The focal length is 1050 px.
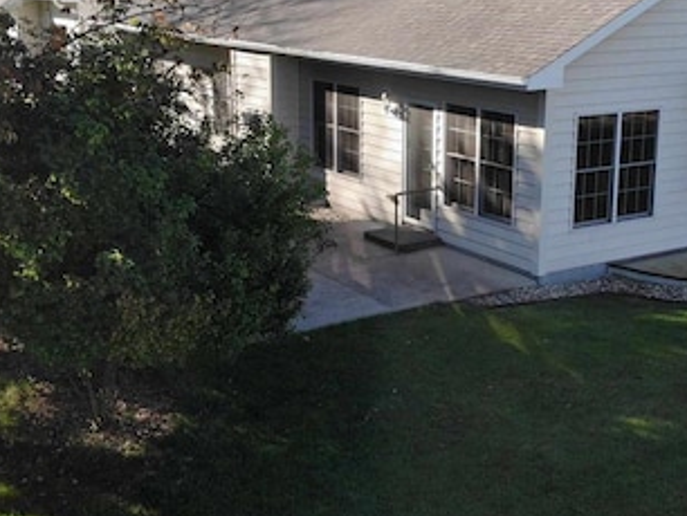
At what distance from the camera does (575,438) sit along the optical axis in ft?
28.8

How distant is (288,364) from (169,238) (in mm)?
3135

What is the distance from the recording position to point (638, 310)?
12221 mm

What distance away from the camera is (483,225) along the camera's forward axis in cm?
1394

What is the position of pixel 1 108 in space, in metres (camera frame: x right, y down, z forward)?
(-2.55, -1.12, 7.94)

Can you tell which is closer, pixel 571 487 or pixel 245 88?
pixel 571 487

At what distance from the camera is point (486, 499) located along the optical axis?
25.8ft

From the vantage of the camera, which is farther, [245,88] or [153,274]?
[245,88]

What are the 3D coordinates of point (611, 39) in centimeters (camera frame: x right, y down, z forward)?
(334, -272, 1270)

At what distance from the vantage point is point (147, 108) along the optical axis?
341 inches

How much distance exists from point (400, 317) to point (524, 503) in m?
4.28

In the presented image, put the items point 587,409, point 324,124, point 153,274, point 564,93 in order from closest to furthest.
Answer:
1. point 153,274
2. point 587,409
3. point 564,93
4. point 324,124

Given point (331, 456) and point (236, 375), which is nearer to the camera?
point (331, 456)

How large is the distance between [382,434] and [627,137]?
6.34 m

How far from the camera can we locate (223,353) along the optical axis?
8.44 meters

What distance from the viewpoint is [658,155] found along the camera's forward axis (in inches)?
540

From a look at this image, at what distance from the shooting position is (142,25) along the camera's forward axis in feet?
30.7

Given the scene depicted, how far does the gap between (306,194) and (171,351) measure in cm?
175

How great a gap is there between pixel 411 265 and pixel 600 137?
9.75 ft

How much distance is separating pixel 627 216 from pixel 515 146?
6.36 ft

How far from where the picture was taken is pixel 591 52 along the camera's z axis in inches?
495

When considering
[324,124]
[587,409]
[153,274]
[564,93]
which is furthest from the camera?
[324,124]

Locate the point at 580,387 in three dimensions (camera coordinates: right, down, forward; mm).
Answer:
(2221, 1204, 9813)
